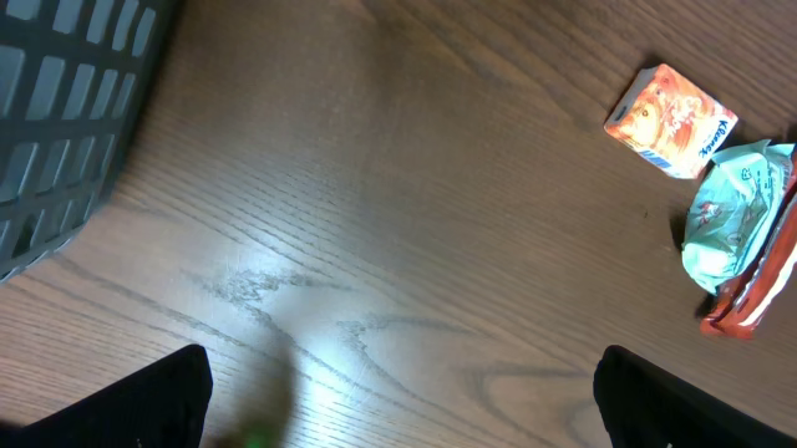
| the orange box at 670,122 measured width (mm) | 74 |
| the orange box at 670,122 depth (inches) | 11 |
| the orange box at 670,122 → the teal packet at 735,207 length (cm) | 9 |
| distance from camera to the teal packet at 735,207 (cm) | 30 |
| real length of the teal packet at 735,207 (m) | 0.12 |
